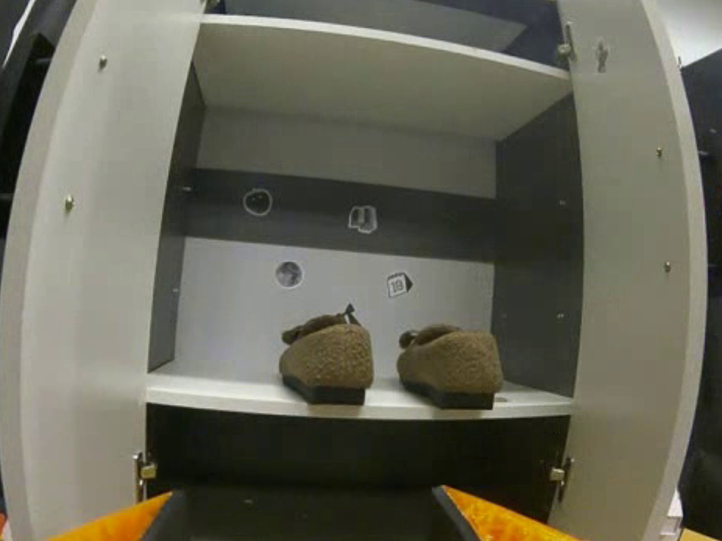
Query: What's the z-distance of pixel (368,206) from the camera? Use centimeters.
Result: approx. 74.6cm
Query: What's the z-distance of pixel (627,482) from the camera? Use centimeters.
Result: approx. 36.9cm
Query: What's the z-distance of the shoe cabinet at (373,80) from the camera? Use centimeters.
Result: approx. 60.2cm
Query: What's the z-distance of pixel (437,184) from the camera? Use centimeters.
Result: approx. 76.1cm
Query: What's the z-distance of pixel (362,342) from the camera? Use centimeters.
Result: approx. 44.6cm
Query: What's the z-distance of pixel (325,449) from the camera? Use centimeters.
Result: approx. 72.7cm
